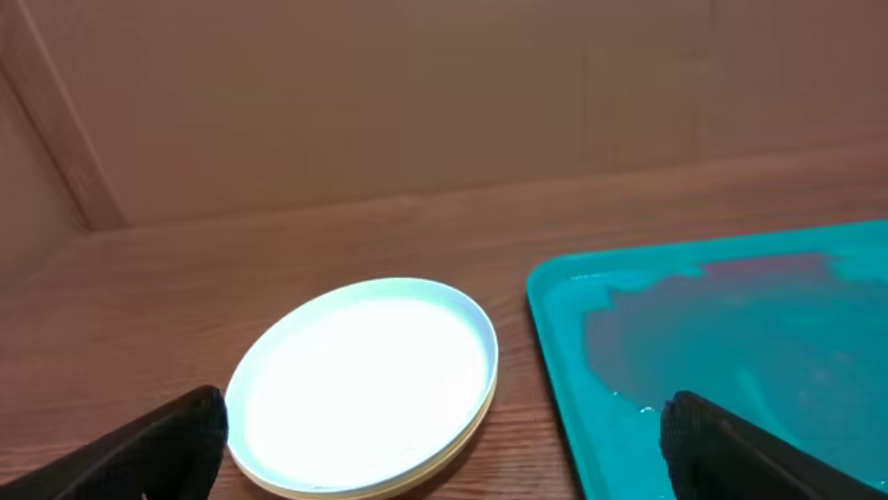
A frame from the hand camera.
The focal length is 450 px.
The round white plate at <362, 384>: how far in front of the fingers, along the direction the hand points? Use a full sentence.
The round white plate lies ahead of the gripper tips, along the gripper axis, by 17.1 cm.
How big is the sideways gap from the hand to the round white plate, and which way? Use a full sentence.
The arm's lateral step to align the jaws with the round white plate is 5.8 cm to the left.
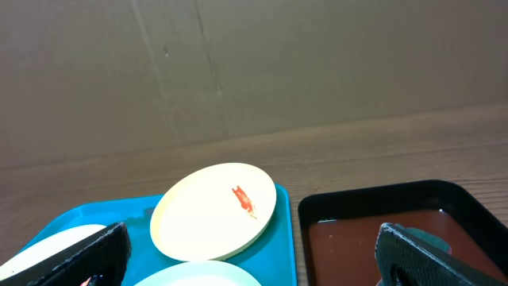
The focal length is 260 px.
The round white plate at <214, 210>: how far in front of the fingers, along the direction the hand points? Use a full sentence.
The round white plate at <214, 210> lies ahead of the gripper tips, along the gripper axis, by 24.4 cm.
How big is the sideways gap from the hand to the round white plate at <214, 210>, and which way? Use a full sentence.
The arm's lateral step to align the jaws with the round white plate at <214, 210> is 5.9 cm to the left.
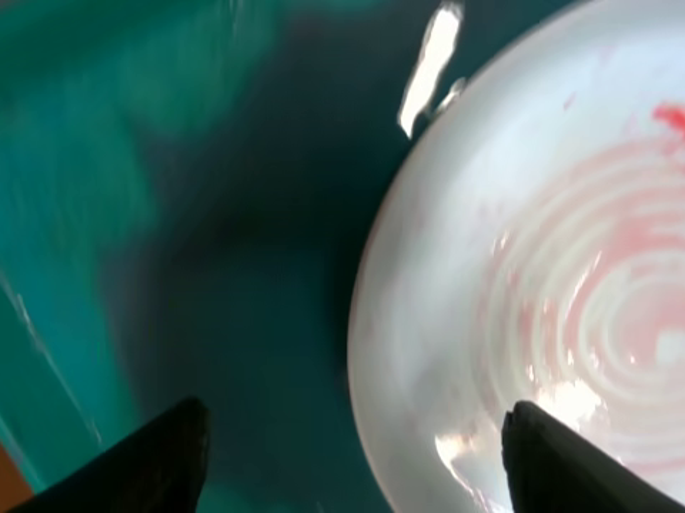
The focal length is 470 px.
The round white plate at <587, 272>: how far in front of the fingers, along the direction the hand points? Use a full sentence.
The round white plate lies ahead of the gripper tips, along the gripper axis, by 4.9 cm.
How big is the sideways gap from the hand to the round white plate, and which way? Use a full sentence.
The arm's lateral step to align the jaws with the round white plate is 6.7 cm to the right.
